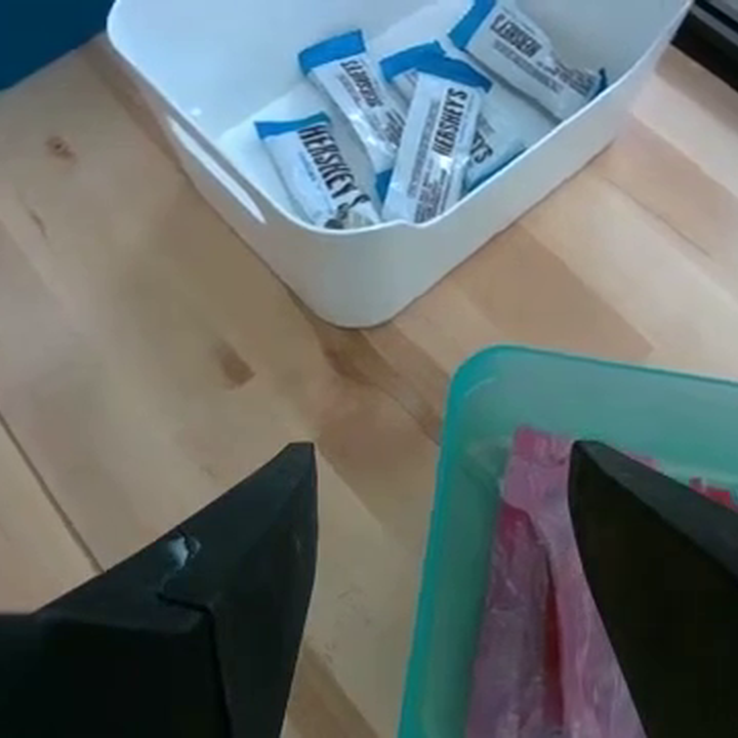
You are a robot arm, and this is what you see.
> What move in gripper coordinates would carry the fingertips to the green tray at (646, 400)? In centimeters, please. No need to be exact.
right: 7, down: 3, forward: 10
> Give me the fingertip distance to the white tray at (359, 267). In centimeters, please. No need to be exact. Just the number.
13
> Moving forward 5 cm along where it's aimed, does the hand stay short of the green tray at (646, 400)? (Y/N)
Y.
